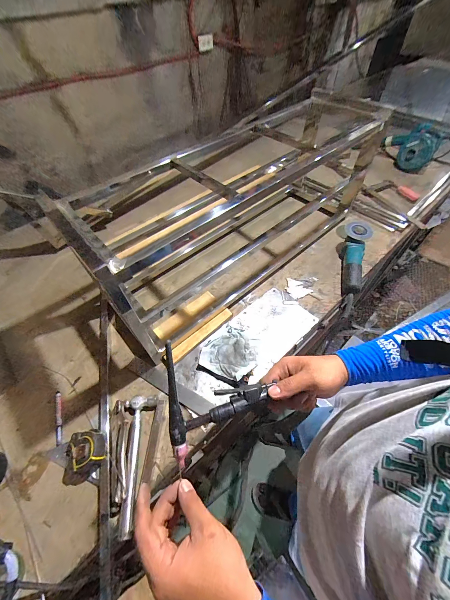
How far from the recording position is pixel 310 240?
1.002m

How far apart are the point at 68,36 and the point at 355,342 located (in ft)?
7.050

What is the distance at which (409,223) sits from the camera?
1037 millimetres

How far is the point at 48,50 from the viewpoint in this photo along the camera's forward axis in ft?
3.440

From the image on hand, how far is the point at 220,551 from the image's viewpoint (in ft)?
0.841

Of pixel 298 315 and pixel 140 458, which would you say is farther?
pixel 298 315

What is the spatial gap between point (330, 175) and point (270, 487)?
151.8 cm

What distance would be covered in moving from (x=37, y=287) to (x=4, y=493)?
608mm

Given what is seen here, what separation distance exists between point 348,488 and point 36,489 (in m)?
0.655

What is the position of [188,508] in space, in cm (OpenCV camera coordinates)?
(-4.5, 25.2, 29.5)

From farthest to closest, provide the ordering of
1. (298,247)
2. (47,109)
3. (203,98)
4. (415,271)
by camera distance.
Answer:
(415,271), (203,98), (47,109), (298,247)

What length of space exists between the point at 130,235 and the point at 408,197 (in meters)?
1.314

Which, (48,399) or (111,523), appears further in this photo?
(48,399)

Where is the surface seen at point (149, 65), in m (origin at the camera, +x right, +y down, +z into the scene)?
(-0.379, -1.177, 1.224)

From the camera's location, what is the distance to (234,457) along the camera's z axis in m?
1.203

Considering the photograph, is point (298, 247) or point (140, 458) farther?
point (298, 247)

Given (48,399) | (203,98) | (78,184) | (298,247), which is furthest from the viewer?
(203,98)

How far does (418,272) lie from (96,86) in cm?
248.3

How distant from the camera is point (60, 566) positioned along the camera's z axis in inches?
18.35

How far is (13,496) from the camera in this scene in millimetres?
538

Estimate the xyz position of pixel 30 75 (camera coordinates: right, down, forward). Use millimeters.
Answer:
(-869, -1005, 1088)

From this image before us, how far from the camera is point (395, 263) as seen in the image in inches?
77.56

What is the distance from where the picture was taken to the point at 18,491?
0.543m
